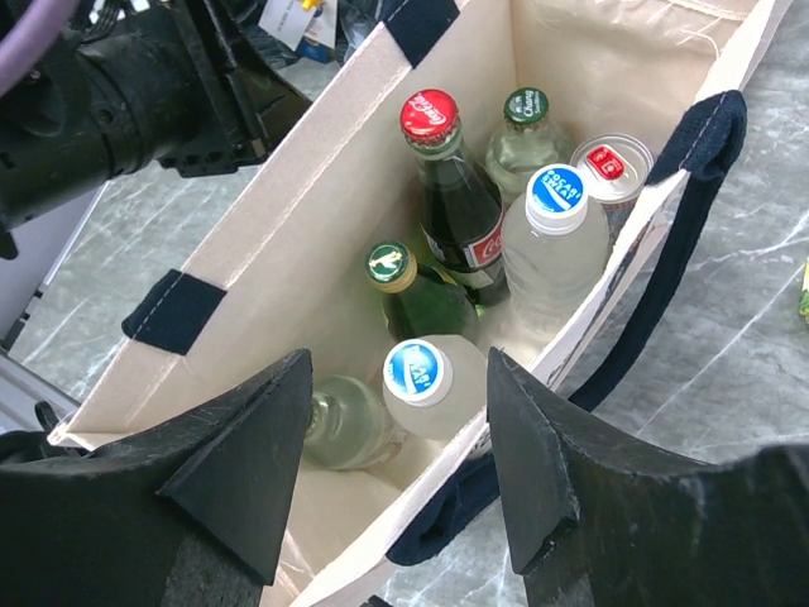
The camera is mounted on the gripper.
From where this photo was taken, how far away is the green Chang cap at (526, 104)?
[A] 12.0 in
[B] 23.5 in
A
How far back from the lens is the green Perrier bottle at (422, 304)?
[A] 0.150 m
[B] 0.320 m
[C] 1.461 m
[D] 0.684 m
B
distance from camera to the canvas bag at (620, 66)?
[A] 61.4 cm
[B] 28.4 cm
B
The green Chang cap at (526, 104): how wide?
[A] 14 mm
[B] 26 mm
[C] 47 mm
B
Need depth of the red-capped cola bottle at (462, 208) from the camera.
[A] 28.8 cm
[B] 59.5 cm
A
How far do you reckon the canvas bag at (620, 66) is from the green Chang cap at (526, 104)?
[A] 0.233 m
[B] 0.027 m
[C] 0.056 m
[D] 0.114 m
C
